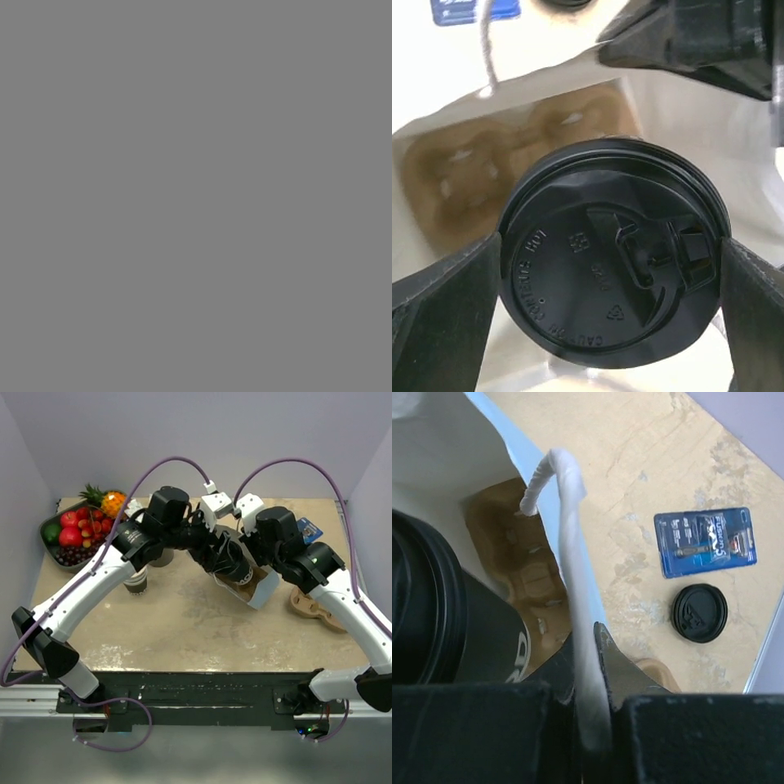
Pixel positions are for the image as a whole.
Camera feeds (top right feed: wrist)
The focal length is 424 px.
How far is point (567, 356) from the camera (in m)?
0.158
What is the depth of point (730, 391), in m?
0.449
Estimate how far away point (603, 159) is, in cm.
14.5
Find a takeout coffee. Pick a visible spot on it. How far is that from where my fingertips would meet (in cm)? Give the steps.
Where the fingertips would meet: at (609, 244), depth ~ 14.8 cm
Takeout coffee: at (613, 274), depth ~ 15.0 cm
Forward = object depth - fingertip depth = 15.0 - 14.8 = 0.2 cm
Right of the fingertips ~ 0.1 cm
Down from the fingertips ~ 1.1 cm
Total distance = sqrt(forward**2 + right**2 + down**2) = sqrt(0.2**2 + 0.1**2 + 1.1**2) = 1.1 cm
